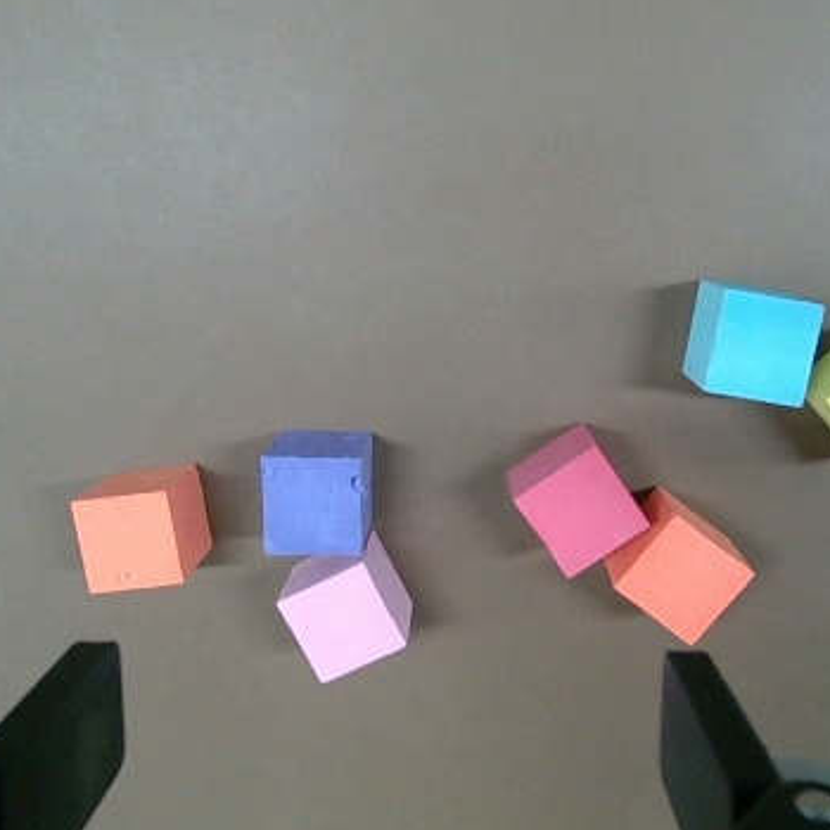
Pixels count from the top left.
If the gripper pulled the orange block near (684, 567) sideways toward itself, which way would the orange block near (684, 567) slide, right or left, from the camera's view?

left

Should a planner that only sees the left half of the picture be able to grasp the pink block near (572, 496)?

no

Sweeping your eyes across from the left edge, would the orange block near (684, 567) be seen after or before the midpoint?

after

